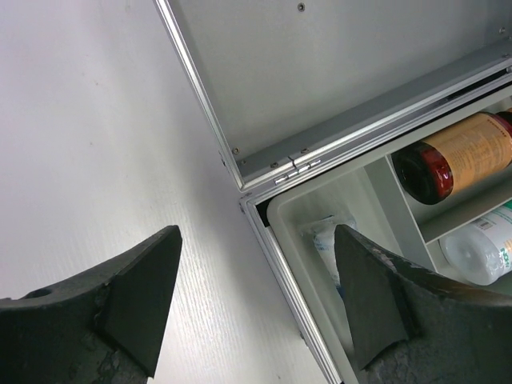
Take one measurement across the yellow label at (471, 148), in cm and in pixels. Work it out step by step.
Actual size ≈ 4.0 cm
Edge pixels: (458, 122), (486, 176)
Size in the image = √((486 − 458)² + (176 − 122)²) = 61 px
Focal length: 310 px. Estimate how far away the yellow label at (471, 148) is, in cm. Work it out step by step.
Distance = focal length × actual size ÷ size in the image = 310 × 4.0 ÷ 61 = 20.3 cm
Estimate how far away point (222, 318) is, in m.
0.30
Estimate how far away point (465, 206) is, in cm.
22.7
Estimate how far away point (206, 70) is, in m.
0.19
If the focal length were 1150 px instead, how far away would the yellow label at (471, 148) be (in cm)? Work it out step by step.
Distance = focal length × actual size ÷ size in the image = 1150 × 4.0 ÷ 61 = 75.4 cm
